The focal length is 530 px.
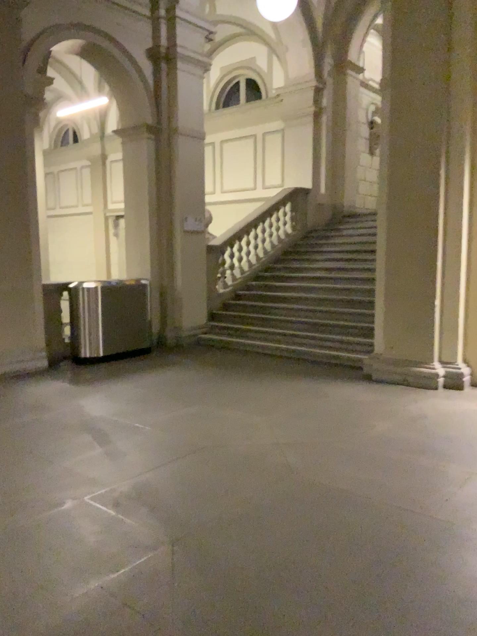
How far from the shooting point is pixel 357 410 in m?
4.56

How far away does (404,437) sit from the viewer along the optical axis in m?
3.90

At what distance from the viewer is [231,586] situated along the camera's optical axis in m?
2.18

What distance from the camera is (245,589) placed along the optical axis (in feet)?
7.09

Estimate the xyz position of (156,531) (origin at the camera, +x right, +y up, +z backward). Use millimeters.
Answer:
(-398, -1084, -2605)

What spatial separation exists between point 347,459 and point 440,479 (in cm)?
58

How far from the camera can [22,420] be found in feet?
14.2

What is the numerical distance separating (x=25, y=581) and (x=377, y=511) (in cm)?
173

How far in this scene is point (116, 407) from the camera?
15.2 feet

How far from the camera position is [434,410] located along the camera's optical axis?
452cm

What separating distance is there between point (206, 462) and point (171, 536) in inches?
36.3

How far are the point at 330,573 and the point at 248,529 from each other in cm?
50

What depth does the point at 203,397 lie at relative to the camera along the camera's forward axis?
493 centimetres

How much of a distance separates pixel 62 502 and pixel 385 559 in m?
1.72

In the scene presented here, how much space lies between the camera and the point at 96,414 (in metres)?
4.45

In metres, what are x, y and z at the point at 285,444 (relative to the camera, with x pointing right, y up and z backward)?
(0.34, -0.95, -3.78)

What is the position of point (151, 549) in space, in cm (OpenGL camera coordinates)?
(-40, -110, -245)
